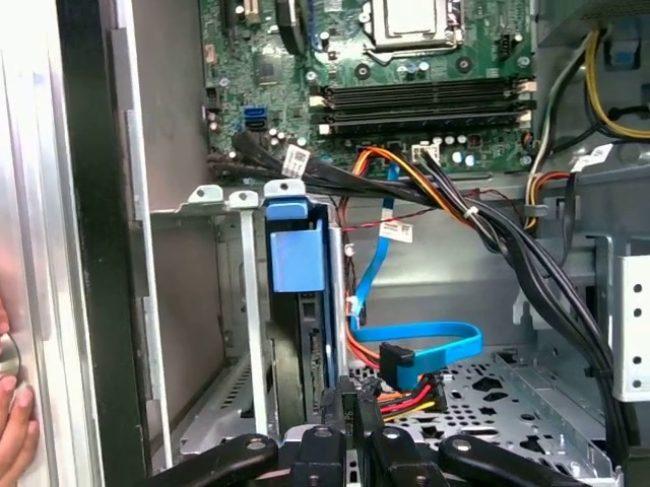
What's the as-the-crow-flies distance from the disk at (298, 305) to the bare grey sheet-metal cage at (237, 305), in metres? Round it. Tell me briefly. The distance is about 0.17 m.
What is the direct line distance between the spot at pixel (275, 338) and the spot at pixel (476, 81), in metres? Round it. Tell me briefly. I'd say 0.24 m.
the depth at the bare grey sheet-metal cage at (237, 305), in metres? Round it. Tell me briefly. 0.33 m from the camera.
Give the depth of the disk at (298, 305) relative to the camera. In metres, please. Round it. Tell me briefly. 0.18 m or so.
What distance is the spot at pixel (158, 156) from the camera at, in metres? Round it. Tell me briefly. The camera is 0.23 m from the spot at pixel (158, 156).
